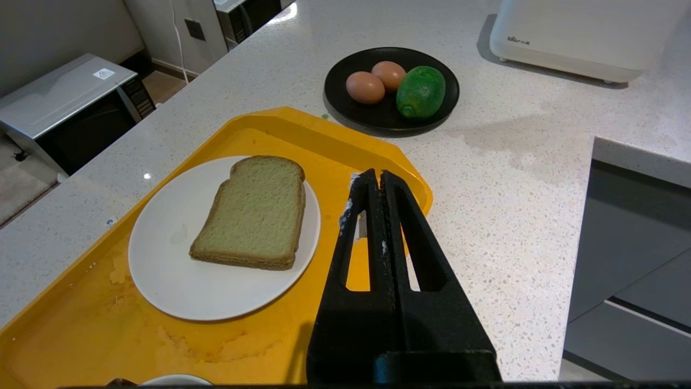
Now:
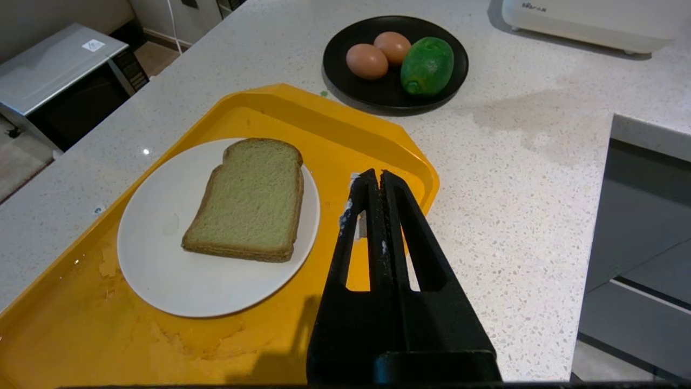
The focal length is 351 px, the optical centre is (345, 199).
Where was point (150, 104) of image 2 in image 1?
[162, 124]
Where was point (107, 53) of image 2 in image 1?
[117, 81]
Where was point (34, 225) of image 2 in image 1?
[49, 235]
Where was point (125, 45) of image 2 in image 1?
[134, 74]
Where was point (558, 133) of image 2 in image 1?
[543, 153]
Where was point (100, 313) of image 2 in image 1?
[109, 318]
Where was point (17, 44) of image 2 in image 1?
[32, 72]
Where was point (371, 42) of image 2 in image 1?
[369, 70]
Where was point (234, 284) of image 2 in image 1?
[238, 290]
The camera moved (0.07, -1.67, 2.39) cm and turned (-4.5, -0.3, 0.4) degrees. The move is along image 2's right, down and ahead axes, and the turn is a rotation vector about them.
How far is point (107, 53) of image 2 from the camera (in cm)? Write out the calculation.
In image 1: (117, 81)
Lens distortion: small
Corrected for the turn = (117, 81) rotated by (4.5, 0.3, -0.4) degrees = (112, 52)
Shift in x = 112 - 107 = 5 px, too small to triangulate
Depth by eye: about 145.6 cm
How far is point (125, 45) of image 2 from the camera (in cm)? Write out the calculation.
In image 1: (134, 74)
Lens distortion: small
Corrected for the turn = (134, 74) rotated by (4.5, 0.3, -0.4) degrees = (129, 44)
Shift in x = 129 - 125 = 4 px, too small to triangulate
Depth by eye: about 148.4 cm
